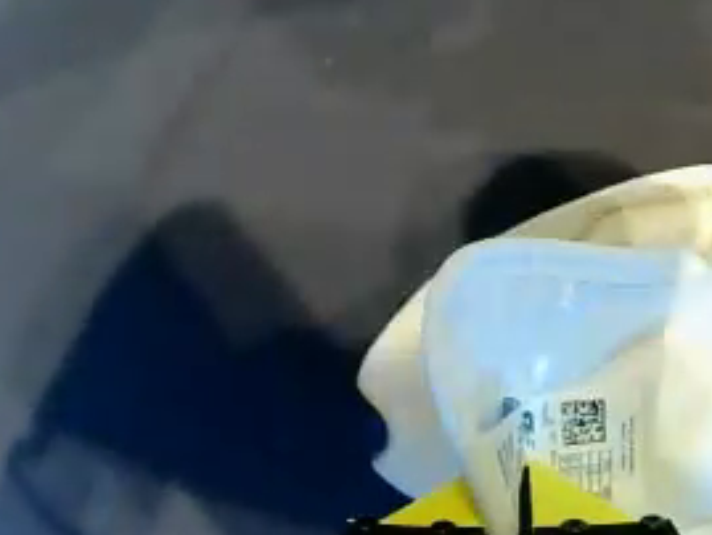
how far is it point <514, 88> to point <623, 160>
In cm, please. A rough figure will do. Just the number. 5
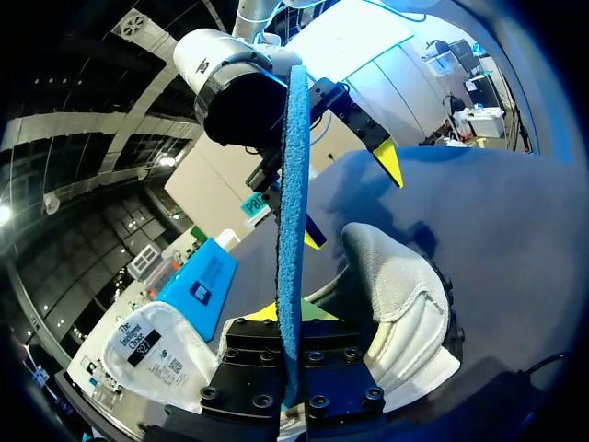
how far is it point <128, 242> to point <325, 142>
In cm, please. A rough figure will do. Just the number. 729
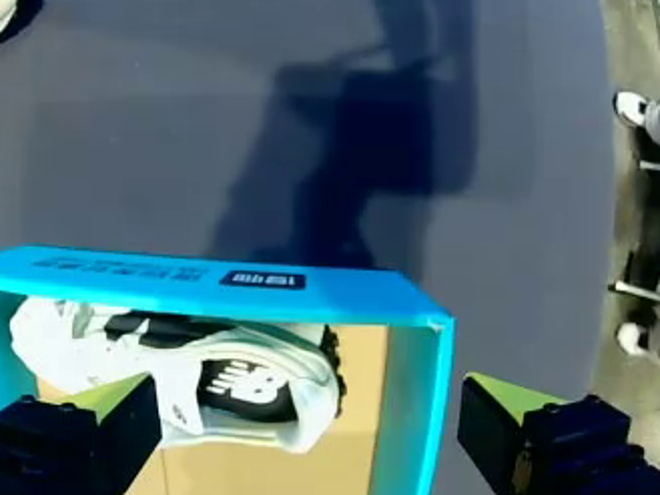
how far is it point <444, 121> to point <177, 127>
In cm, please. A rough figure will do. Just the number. 23
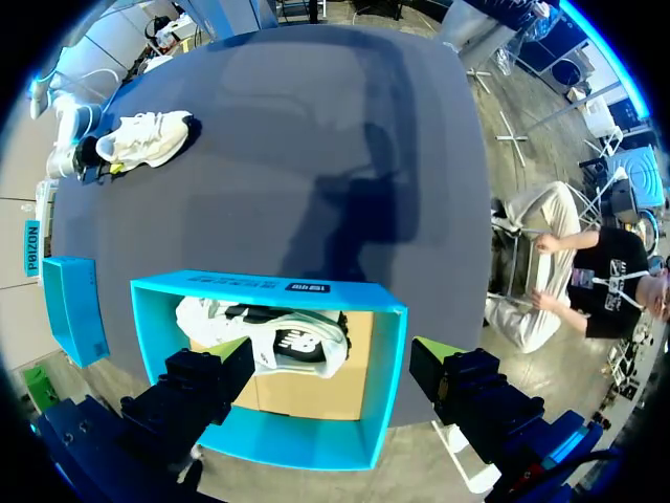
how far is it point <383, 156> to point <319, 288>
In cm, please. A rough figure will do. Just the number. 25
